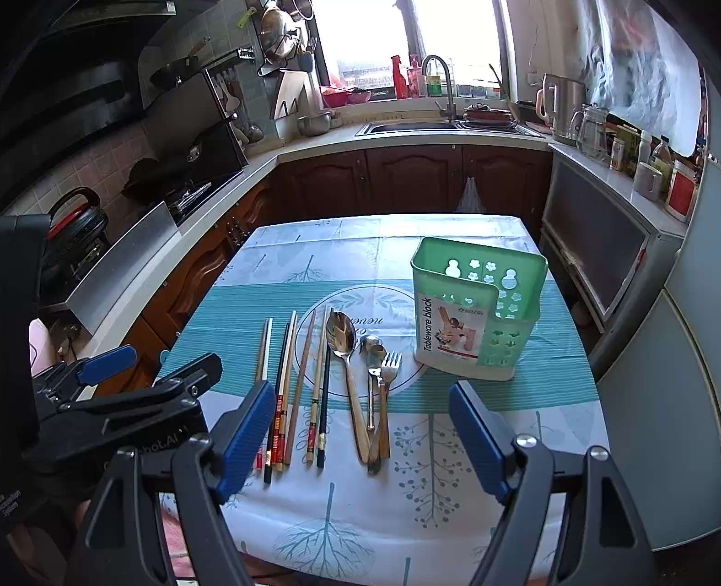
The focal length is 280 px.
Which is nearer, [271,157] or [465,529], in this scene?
[465,529]

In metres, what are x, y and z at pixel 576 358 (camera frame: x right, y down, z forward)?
(0.295, 0.084, 0.290)

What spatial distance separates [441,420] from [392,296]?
20.9cm

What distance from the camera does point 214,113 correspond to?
748 millimetres

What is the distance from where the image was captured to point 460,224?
56.9 cm

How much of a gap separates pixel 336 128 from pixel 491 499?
149.8 cm

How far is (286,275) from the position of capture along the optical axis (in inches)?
20.43

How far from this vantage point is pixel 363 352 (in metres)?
0.36

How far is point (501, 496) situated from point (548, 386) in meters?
0.29

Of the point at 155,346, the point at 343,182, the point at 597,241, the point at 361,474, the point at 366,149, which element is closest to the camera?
the point at 361,474

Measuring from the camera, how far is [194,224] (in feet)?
1.93

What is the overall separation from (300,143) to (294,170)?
0.16 m

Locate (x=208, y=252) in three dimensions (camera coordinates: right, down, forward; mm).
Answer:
(-399, -111, 658)

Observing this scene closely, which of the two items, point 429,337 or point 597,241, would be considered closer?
point 429,337

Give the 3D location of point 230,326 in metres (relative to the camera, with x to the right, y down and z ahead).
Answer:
(-0.220, 0.055, 0.437)

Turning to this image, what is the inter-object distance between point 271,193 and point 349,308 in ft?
2.54

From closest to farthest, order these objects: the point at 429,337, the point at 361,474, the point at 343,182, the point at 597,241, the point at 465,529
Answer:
the point at 465,529 → the point at 361,474 → the point at 429,337 → the point at 597,241 → the point at 343,182

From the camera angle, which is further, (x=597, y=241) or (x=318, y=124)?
(x=318, y=124)

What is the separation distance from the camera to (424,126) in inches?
44.12

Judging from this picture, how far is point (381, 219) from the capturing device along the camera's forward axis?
626mm

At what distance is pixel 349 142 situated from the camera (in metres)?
0.94

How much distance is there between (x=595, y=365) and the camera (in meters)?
0.61

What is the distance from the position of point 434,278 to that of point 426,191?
0.89 m
